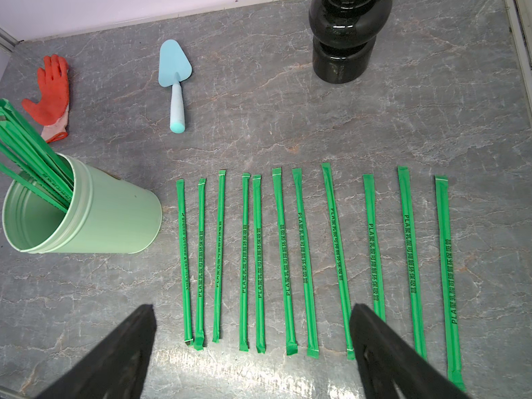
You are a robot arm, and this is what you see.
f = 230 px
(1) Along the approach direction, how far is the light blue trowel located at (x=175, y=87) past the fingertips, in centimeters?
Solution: Roughly 41.1cm
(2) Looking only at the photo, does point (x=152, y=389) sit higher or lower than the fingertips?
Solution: Lower
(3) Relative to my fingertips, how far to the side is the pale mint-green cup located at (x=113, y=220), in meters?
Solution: Left by 0.184m
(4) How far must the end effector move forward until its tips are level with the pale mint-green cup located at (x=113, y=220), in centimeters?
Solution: Roughly 19.1cm
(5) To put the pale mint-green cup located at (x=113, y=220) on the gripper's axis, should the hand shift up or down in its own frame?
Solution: Down
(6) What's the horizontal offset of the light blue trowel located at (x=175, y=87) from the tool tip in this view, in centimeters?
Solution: Left by 14.9cm
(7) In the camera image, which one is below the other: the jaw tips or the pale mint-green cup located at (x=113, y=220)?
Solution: The jaw tips
